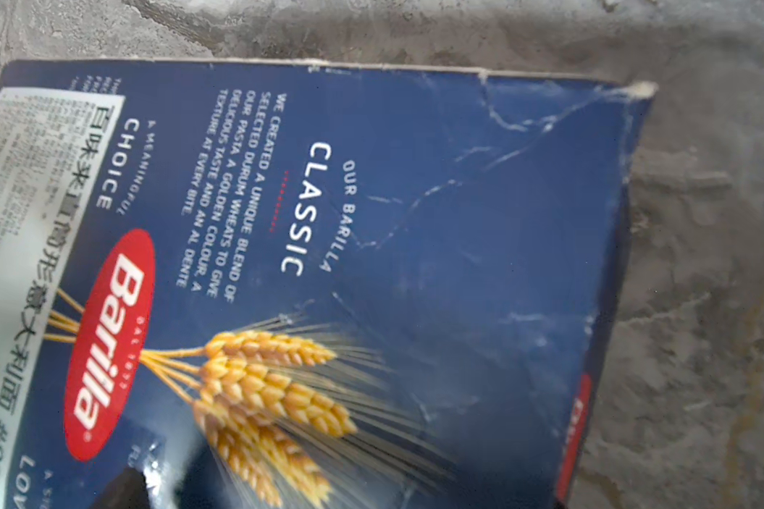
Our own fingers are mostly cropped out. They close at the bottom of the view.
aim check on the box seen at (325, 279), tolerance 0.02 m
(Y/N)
N
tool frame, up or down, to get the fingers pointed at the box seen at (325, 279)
up
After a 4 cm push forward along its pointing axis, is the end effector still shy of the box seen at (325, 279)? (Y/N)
N
